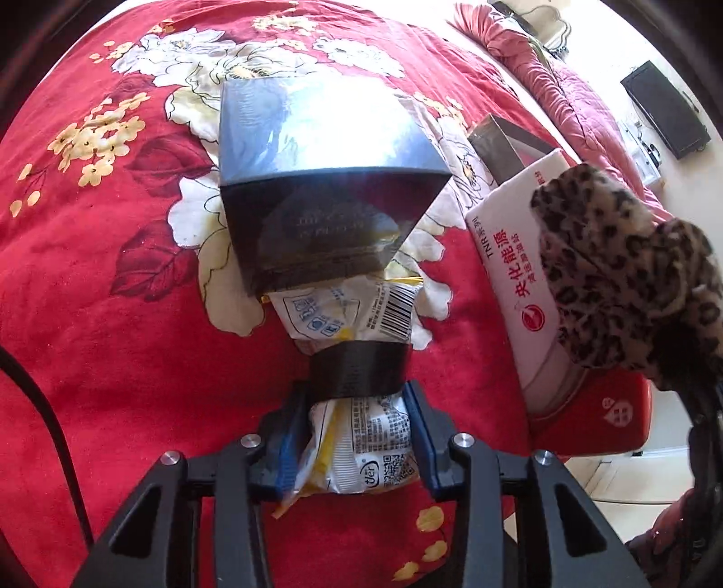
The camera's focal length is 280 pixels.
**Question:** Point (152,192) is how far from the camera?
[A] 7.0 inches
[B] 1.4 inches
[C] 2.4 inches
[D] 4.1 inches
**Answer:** D

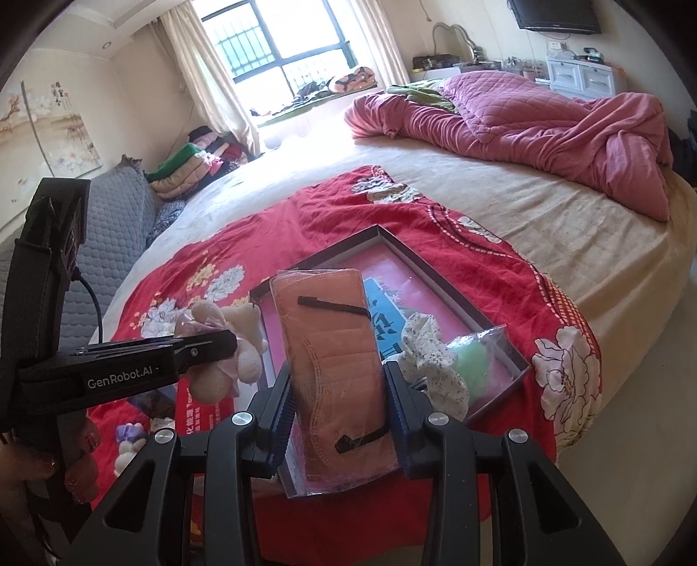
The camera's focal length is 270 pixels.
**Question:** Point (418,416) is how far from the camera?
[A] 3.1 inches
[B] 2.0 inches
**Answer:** A

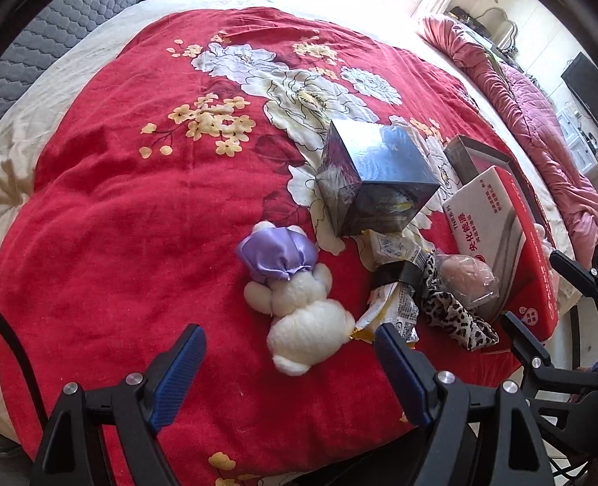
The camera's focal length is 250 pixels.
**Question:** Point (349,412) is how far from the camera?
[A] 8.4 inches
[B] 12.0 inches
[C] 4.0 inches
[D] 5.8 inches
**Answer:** D

